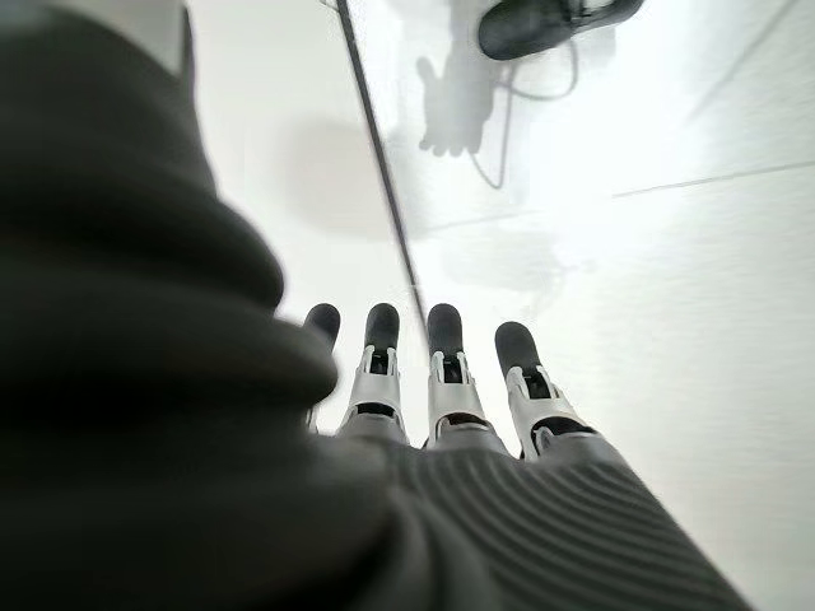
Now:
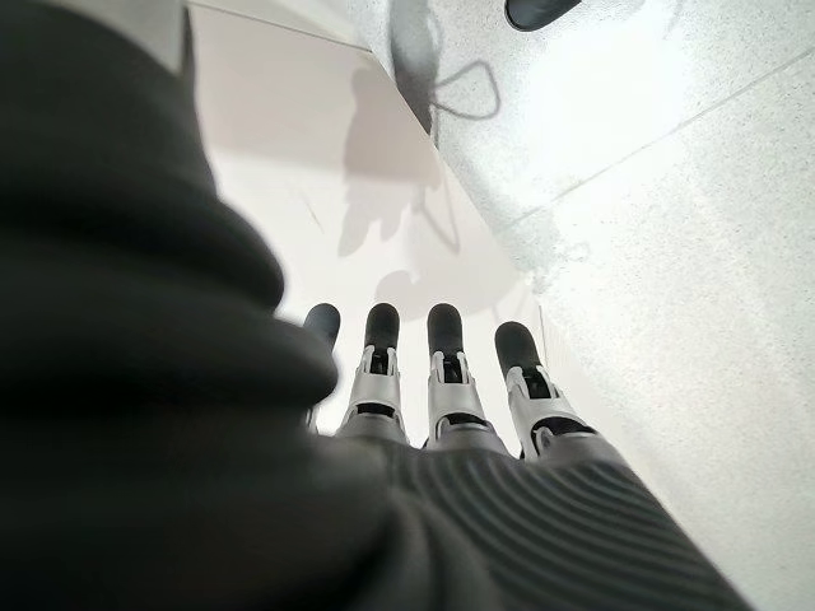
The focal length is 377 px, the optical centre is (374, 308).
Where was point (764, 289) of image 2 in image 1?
[606, 371]
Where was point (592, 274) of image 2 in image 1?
[475, 305]
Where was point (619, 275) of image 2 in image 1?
[496, 315]
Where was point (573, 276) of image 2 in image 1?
[459, 302]
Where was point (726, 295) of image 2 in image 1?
[573, 364]
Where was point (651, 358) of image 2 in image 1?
[498, 395]
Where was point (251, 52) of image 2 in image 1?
out of view
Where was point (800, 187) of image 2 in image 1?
[665, 296]
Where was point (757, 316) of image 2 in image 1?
[592, 391]
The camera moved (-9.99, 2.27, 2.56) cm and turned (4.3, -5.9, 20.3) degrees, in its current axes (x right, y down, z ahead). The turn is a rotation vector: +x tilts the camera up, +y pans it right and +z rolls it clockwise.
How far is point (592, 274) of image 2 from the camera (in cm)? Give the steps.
Match in image 1: (475, 305)
Lens distortion: small
Without the rotation = (475, 305) rotated by (-4.3, 5.9, -20.3) degrees = (514, 290)
Parallax in x = 514 − 592 = -78 px
Pixels from centre = 514 − 374 = 140 px
Depth = (focal length × move right − pixels from centre × move ahead) / parallax = (377 × (-9.99) − 140 × 2.56) / (-78) = (-3766.23 − 358.4) / (-78) = -4124.63 / (-78) = 52.9 cm
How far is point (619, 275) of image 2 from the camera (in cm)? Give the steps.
Match in image 1: (496, 315)
Lens distortion: small
Without the rotation = (496, 315) rotated by (-4.3, 5.9, -20.3) degrees = (539, 292)
Parallax in x = 539 − 619 = -80 px
Pixels from centre = 539 − 374 = 165 px
Depth = (focal length × move right − pixels from centre × move ahead) / parallax = (377 × (-9.99) − 165 × 2.56) / (-80) = (-3766.23 − 422.4) / (-80) = -4188.63 / (-80) = 52.4 cm
